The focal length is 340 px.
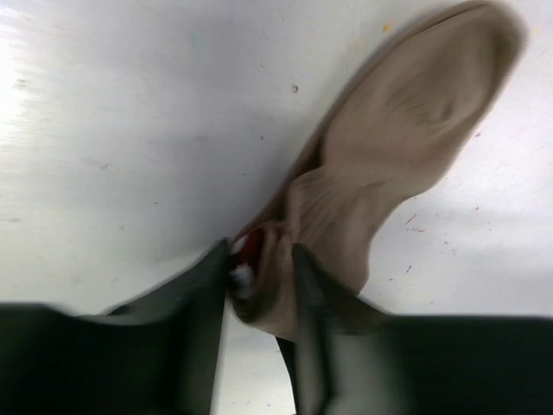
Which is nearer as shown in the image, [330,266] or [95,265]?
[95,265]

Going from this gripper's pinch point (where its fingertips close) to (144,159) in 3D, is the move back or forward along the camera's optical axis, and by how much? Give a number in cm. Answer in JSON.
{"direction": "back", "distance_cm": 2.6}

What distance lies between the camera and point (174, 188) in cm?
13.5

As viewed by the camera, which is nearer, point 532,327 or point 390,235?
point 532,327

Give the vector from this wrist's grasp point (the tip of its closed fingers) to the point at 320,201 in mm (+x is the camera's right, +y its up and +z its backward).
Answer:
(27, 21, -8)

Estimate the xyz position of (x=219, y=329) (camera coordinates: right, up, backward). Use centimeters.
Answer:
(-2.1, -4.6, -12.9)

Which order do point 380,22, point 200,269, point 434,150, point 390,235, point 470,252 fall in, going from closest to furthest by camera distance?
point 200,269 → point 380,22 → point 434,150 → point 390,235 → point 470,252

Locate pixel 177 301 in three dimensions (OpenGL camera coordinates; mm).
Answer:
(-24, -22, -82)

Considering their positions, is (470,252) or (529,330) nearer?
(529,330)

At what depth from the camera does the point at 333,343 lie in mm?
54

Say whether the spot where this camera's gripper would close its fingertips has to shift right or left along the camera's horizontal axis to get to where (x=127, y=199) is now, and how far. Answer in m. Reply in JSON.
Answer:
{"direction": "left", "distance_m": 0.051}

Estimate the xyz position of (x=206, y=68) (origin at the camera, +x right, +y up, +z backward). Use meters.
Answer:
(-0.023, 0.048, -0.114)

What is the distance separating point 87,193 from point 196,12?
0.073 metres

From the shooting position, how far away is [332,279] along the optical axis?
10.1cm

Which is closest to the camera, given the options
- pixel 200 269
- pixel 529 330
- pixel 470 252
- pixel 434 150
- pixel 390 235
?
pixel 529 330

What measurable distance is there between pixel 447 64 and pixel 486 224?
0.157 meters

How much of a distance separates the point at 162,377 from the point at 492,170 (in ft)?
0.757

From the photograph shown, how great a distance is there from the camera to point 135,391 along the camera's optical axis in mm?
60

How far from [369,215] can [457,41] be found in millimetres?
87

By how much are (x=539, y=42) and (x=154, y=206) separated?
0.203 metres

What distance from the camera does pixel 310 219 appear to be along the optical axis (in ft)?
0.524

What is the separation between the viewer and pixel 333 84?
136 millimetres

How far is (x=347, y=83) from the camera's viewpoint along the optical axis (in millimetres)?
139

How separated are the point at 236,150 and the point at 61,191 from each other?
0.065m

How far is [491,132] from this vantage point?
0.639 ft

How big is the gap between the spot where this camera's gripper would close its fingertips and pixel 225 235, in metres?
0.021

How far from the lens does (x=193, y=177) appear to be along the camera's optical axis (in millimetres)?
136
